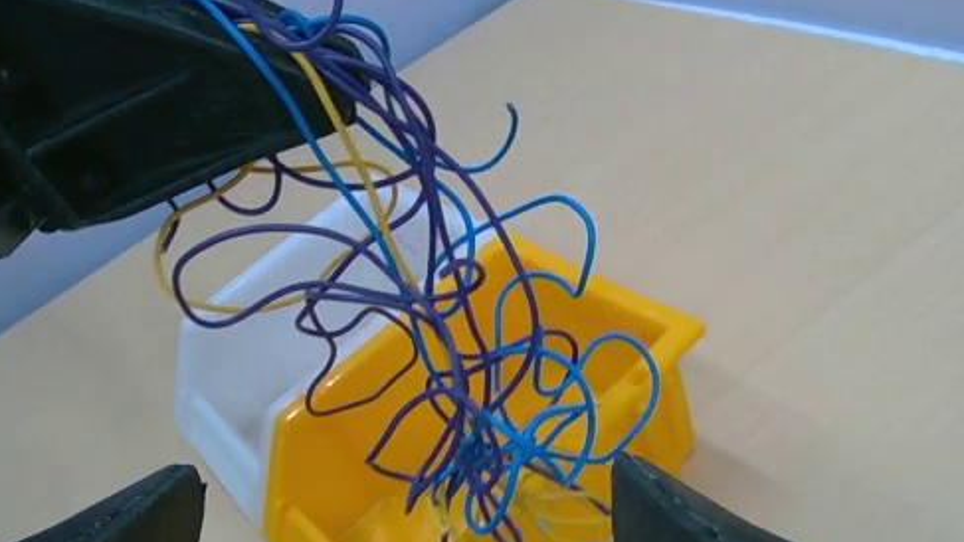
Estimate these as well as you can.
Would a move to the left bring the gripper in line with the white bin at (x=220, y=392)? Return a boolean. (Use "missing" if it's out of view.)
true

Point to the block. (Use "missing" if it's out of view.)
missing

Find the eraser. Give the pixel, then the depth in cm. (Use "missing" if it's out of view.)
missing

